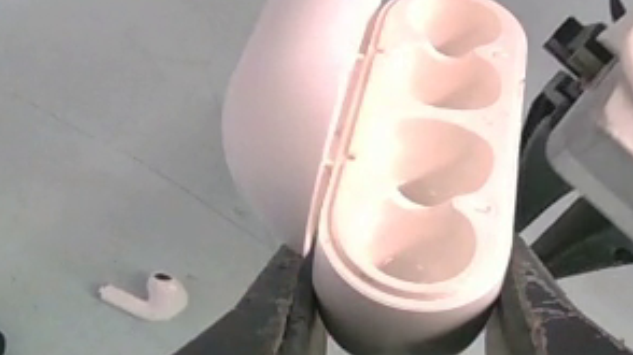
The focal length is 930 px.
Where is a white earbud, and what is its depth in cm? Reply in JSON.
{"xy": [166, 300], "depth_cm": 34.3}
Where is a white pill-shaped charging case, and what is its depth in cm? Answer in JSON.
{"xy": [375, 87], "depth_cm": 13.0}
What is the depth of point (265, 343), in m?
0.101
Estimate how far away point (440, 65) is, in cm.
13.8
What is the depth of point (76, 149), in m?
0.382
